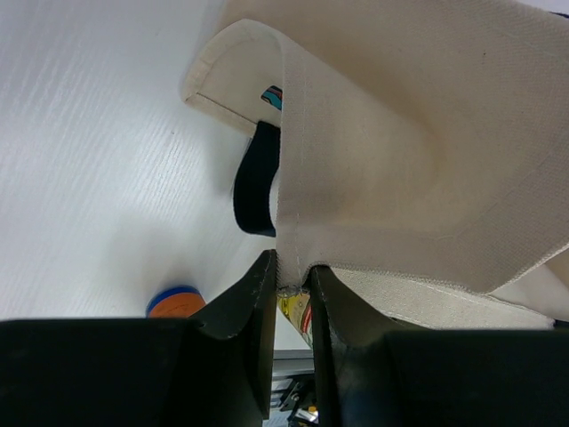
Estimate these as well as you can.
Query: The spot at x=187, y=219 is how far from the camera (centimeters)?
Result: 30.0 centimeters
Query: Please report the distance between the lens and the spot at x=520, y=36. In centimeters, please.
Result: 14.1 centimeters
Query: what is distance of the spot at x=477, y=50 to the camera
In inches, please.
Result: 5.8 inches
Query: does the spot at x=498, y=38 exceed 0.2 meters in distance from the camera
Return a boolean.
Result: false
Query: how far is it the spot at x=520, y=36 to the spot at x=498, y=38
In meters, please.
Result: 0.008 meters
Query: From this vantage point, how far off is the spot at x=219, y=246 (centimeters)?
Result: 33.3 centimeters
